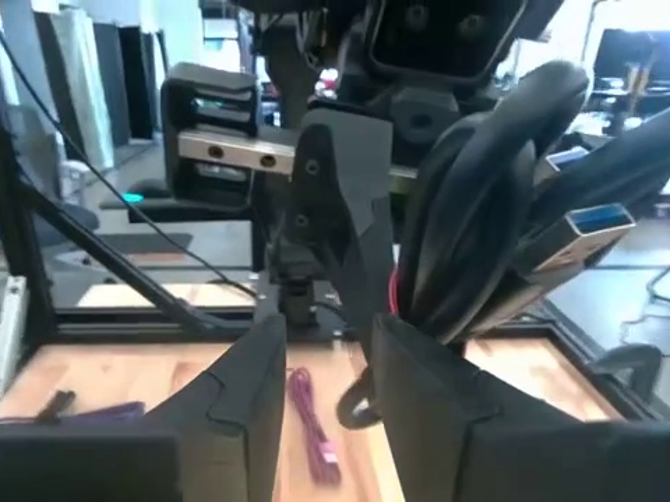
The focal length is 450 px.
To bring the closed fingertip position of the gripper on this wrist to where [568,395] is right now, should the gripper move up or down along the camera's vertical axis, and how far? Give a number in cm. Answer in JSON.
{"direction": "down", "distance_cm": 15.3}

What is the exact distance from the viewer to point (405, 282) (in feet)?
0.40

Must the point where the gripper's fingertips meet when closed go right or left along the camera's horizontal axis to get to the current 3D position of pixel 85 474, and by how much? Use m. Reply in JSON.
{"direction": "left", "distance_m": 0.019}

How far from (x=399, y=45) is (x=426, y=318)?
0.341 feet

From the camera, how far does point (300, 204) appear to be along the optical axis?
0.561ft

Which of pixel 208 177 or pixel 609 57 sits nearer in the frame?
pixel 208 177

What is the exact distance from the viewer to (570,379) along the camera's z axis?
591 millimetres

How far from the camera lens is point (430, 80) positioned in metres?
0.17

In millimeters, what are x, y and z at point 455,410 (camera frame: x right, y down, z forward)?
(17, 23, 67)

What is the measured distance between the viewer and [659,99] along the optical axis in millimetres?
3871

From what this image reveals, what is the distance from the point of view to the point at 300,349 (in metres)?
0.62

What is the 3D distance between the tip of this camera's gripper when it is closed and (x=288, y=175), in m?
0.09

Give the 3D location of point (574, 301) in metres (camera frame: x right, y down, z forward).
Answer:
(1.264, 0.272, 2.535)

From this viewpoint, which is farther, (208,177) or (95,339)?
(95,339)

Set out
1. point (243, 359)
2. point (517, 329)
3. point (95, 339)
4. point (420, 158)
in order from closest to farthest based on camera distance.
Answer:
point (243, 359) → point (420, 158) → point (95, 339) → point (517, 329)

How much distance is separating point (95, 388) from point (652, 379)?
687 mm

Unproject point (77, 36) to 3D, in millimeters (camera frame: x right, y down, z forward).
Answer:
(-2337, -1949, 3886)

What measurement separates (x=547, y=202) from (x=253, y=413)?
0.09 meters

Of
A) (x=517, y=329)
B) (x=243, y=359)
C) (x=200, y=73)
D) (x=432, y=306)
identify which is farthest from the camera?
(x=517, y=329)

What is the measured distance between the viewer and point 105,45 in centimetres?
463.1

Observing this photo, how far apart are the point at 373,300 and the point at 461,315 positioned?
0.03 metres

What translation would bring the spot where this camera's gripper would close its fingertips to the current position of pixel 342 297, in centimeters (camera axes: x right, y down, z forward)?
(0.3, -0.4, 3.7)

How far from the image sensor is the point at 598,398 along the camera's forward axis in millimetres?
564

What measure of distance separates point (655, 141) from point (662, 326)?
2.74 m

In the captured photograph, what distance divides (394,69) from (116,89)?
5495 millimetres

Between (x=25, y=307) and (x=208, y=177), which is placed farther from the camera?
(x=25, y=307)

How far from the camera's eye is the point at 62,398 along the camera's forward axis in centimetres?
46.9
